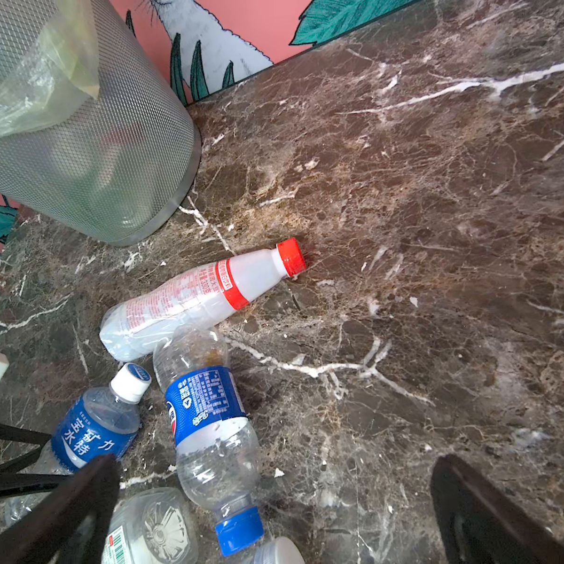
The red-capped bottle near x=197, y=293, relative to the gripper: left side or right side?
left

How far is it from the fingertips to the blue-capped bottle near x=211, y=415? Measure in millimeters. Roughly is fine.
147 mm

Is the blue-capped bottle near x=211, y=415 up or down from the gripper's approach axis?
down

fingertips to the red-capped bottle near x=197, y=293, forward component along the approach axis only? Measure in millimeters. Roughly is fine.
190 mm

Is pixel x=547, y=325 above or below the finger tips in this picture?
above

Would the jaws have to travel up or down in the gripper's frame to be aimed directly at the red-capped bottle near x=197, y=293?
down

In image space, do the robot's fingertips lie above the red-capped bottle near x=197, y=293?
no

